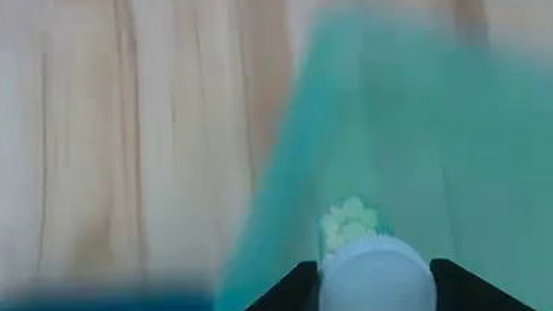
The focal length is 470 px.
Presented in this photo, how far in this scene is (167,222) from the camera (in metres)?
0.331

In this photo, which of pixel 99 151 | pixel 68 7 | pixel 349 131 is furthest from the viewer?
pixel 68 7

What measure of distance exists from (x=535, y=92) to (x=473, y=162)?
0.063 metres

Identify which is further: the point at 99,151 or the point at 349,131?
the point at 99,151

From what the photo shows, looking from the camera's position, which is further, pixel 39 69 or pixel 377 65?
pixel 39 69

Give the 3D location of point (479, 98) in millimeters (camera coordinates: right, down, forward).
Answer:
(134, -38, 300)

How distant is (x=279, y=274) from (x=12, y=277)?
0.195m

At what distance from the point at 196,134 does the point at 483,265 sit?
0.214m

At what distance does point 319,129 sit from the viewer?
1.047ft

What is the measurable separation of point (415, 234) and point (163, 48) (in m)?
0.228

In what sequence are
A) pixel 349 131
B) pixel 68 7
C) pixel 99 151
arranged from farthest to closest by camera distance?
pixel 68 7 → pixel 99 151 → pixel 349 131

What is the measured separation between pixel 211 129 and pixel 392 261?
9.83 inches

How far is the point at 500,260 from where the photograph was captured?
0.269 metres

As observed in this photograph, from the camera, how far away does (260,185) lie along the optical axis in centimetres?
32.1

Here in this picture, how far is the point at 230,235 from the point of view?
319mm

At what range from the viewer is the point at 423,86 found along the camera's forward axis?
1.019ft

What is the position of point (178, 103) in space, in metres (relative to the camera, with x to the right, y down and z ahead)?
(-0.069, -0.036, 0.350)

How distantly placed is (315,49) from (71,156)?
19.4 cm

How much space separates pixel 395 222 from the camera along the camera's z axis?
290 mm

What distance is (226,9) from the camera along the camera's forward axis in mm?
362

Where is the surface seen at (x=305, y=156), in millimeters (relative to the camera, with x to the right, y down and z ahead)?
(20, 1, 316)

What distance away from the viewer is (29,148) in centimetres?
36.7

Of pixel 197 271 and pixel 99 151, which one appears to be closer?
pixel 197 271
